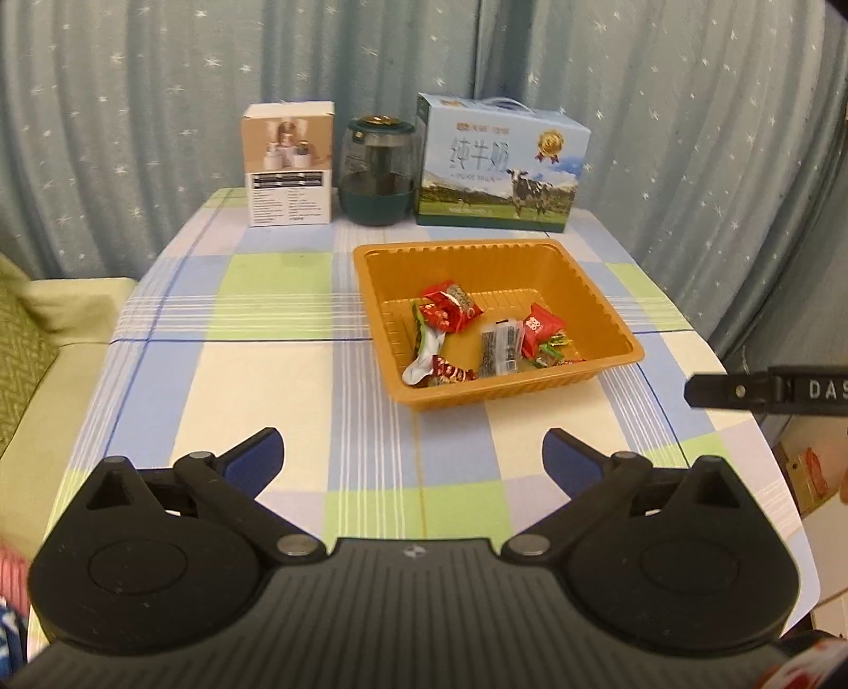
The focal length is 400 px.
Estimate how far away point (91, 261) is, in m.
0.802
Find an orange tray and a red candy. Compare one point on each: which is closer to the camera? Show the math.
Orange tray: at (504, 276), depth ≈ 49.3 cm
Red candy: at (445, 295), depth ≈ 43.7 cm
Comparison: 43.7 < 49.3
Closer: red candy
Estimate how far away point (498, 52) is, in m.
0.633
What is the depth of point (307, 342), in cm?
41.5
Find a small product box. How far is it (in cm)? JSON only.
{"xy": [286, 140], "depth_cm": 50.1}
